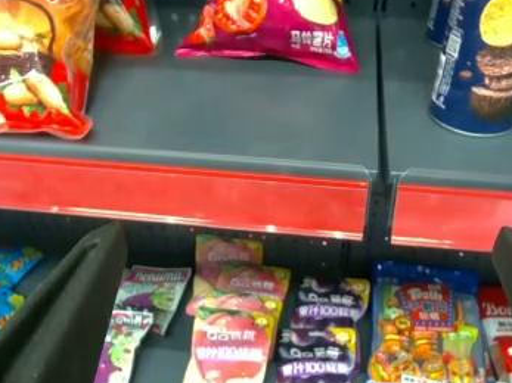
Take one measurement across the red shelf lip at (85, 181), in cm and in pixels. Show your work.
Real size: about 3.9 cm
Opposite edges: (84, 214), (87, 161)
Apparent size = sqrt((87 - 84)^2 + (214 - 161)^2) = 53 px
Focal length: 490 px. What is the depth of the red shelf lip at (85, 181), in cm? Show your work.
Distance from the camera = focal length * real size / apparent size = 490 * 3.9 / 53 = 36.1 cm
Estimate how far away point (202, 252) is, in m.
0.77
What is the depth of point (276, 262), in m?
0.79
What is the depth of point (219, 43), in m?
0.45
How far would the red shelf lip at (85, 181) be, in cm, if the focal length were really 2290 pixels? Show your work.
Distance from the camera = focal length * real size / apparent size = 2290 * 3.9 / 53 = 168.5 cm
